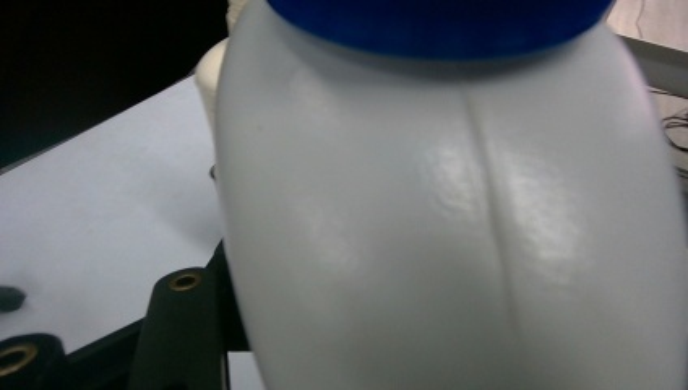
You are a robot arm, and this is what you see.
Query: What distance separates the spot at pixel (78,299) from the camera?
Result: In this image, the depth of the spot at pixel (78,299) is roughly 30.9 cm.
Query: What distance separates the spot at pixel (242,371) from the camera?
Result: In this image, the depth of the spot at pixel (242,371) is roughly 27.5 cm.
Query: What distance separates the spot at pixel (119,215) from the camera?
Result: In this image, the depth of the spot at pixel (119,215) is roughly 37.0 cm.
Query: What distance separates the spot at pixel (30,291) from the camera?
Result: In this image, the depth of the spot at pixel (30,291) is roughly 31.3 cm.
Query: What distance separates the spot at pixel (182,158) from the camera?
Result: In this image, the depth of the spot at pixel (182,158) is roughly 43.0 cm.
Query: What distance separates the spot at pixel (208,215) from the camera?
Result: In this image, the depth of the spot at pixel (208,215) is roughly 37.4 cm.
